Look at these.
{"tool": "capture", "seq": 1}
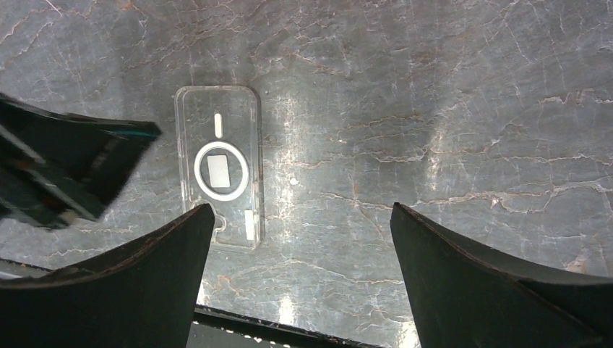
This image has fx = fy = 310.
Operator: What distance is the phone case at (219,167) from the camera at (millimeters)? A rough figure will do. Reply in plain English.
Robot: Somewhere near 290 mm.
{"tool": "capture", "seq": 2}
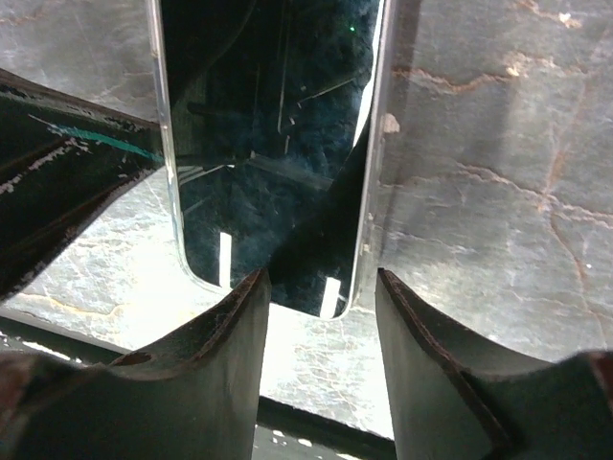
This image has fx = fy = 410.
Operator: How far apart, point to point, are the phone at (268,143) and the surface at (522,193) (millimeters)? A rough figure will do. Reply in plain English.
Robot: The distance is about 84 mm.
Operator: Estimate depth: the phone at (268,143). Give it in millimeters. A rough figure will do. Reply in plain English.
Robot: 137 mm or so.
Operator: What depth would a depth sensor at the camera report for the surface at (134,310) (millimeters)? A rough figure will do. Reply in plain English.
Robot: It's 213 mm away.
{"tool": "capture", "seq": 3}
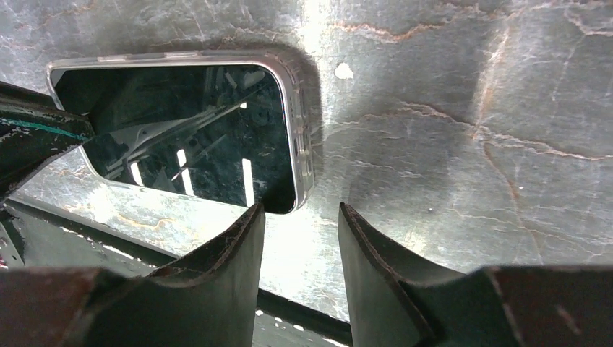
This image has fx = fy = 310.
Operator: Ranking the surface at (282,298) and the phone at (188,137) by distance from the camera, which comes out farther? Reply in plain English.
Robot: The surface at (282,298) lies farther out.
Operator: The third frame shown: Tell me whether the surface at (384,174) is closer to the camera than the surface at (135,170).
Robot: yes
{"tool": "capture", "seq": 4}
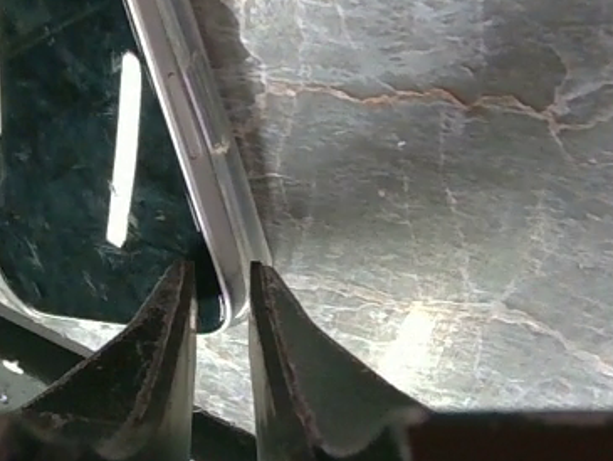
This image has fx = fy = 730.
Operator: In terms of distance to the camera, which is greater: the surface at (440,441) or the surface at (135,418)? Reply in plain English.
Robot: The surface at (135,418) is farther.
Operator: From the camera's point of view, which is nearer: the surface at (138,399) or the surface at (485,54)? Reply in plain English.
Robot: The surface at (138,399) sits closer.
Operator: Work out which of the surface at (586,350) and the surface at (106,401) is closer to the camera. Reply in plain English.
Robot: The surface at (106,401), it seems.
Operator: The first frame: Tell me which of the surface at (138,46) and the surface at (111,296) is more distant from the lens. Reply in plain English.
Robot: The surface at (138,46), I'd say.
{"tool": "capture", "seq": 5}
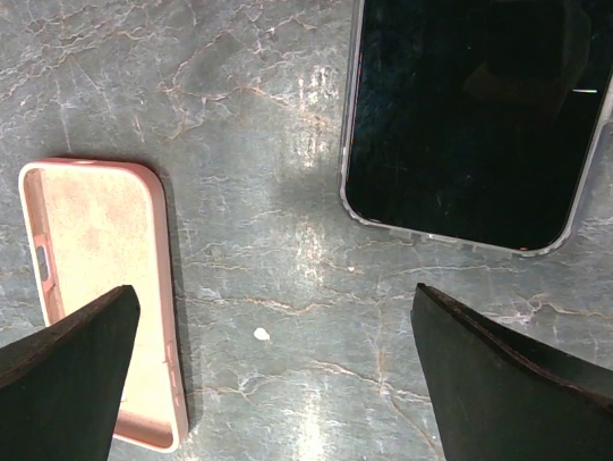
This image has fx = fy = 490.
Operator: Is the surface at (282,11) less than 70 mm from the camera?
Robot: no
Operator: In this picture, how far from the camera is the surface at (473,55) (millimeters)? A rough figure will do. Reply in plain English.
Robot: It's about 144 mm away.
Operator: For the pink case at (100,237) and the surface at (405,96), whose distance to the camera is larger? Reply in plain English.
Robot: That would be the pink case at (100,237).
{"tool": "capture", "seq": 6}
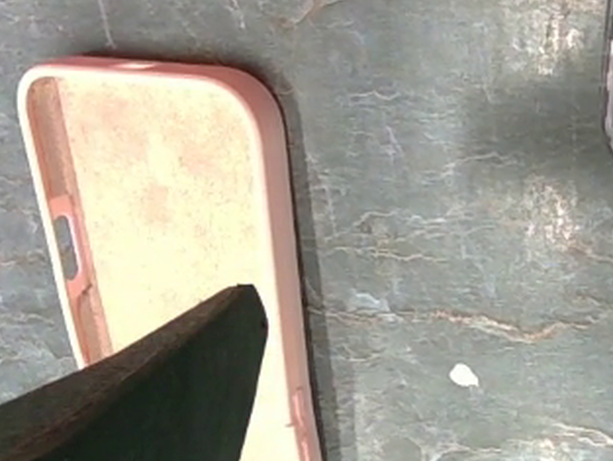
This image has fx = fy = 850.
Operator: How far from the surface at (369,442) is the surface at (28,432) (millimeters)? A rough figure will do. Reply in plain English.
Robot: They're about 151 mm apart.
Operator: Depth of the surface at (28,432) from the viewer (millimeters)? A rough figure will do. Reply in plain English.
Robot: The depth is 94 mm.
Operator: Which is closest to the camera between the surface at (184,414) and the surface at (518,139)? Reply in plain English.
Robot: The surface at (184,414) is closer.
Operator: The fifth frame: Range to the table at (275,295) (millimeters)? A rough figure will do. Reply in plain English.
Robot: Its depth is about 206 mm.
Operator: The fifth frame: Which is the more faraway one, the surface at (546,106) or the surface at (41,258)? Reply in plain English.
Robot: The surface at (41,258) is the more distant one.
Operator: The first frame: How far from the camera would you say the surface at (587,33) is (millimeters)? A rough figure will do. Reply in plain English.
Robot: I'd estimate 196 mm.
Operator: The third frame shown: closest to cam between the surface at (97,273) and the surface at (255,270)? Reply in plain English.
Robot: It's the surface at (97,273).
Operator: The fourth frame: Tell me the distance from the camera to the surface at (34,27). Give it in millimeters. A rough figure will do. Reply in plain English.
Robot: I'd say 139 mm.
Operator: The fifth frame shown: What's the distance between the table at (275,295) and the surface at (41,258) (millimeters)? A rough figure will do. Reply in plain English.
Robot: Roughly 127 mm.
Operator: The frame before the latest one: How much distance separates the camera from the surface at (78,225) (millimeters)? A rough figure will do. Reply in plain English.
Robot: 230 mm.
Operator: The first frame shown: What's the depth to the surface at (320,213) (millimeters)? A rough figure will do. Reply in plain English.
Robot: 273 mm, roughly.
